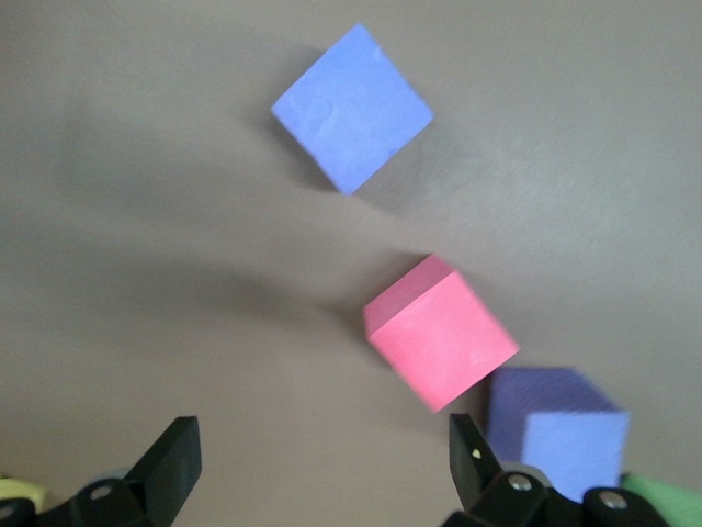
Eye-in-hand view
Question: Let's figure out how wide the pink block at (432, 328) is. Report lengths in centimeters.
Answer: 6.1 cm

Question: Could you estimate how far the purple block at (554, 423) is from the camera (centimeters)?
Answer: 24.7 cm

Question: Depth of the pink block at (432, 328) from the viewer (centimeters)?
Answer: 23.3 cm

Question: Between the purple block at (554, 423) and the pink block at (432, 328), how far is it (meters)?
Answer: 0.095 m

